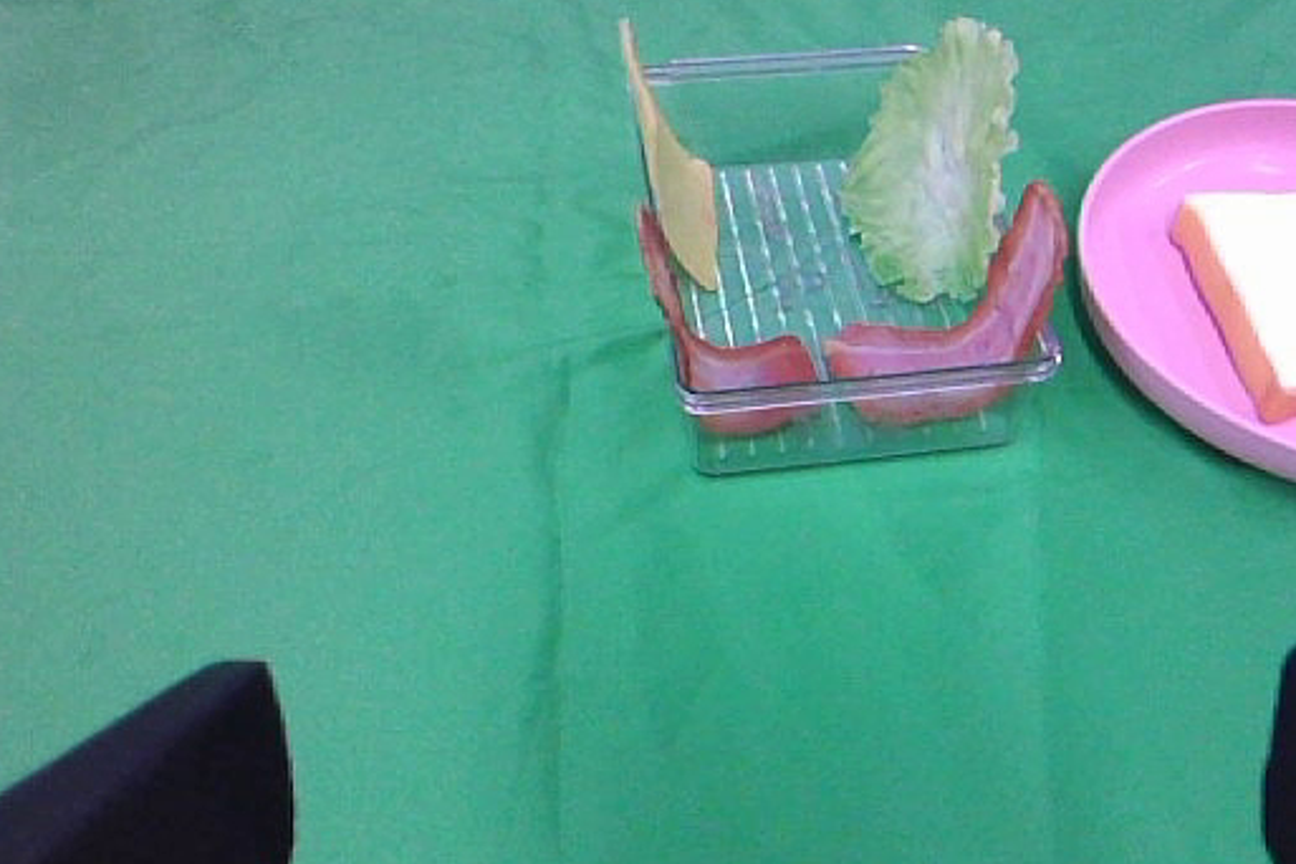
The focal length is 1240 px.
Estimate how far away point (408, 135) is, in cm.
56.5
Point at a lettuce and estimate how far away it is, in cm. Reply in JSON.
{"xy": [923, 200], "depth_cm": 49.5}
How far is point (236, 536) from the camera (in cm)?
42.4
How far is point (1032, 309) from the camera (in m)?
0.44
